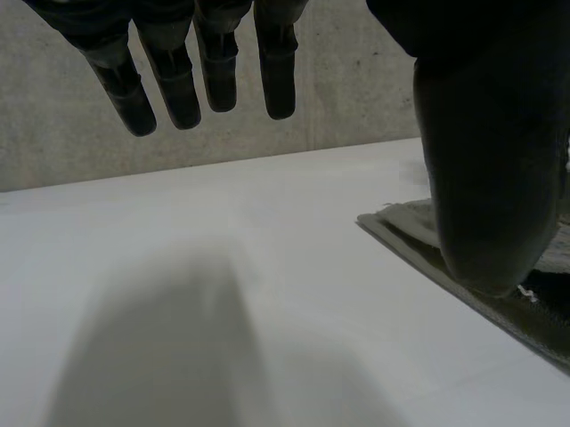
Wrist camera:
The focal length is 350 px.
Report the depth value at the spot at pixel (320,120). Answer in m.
0.638
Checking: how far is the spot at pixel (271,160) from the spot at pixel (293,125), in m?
0.079
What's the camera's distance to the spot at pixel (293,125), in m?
0.624
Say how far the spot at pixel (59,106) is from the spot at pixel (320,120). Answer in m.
0.415
